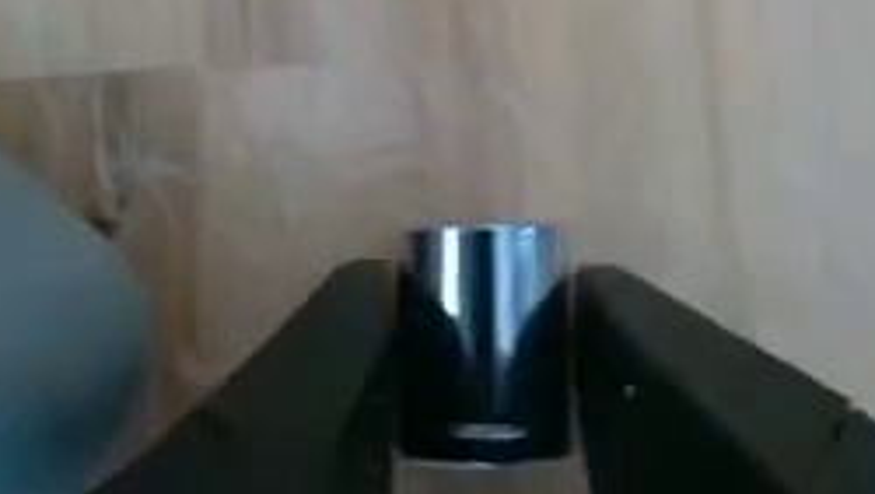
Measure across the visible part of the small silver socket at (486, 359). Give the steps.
Actual size ≈ 2.0 cm
Edge pixels: (486, 225), (486, 464)
Apparent size = 464 − 225 = 239 px
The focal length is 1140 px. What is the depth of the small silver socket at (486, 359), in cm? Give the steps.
Depth = focal length × actual size ÷ apparent size = 1140 × 2.0 ÷ 239 = 9.5 cm
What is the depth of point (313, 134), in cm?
10.9
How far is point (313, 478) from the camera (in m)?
0.066
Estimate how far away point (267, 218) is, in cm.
10.7
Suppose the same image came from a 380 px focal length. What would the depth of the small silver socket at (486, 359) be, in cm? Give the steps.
Depth = focal length × actual size ÷ apparent size = 380 × 2.0 ÷ 239 = 3.2 cm
